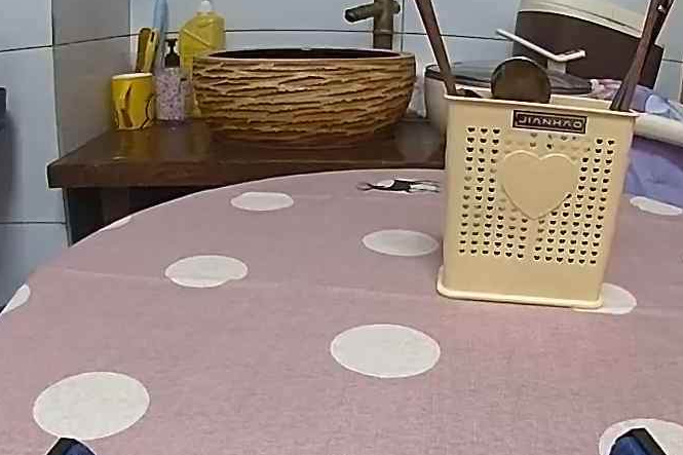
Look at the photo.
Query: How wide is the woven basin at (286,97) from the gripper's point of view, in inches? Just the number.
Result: 5.8
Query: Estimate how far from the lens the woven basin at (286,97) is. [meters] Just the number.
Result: 0.903
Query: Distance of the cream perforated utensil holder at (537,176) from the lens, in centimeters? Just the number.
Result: 43.7
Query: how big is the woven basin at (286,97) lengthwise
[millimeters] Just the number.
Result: 346
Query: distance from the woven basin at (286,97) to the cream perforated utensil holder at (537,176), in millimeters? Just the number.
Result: 550
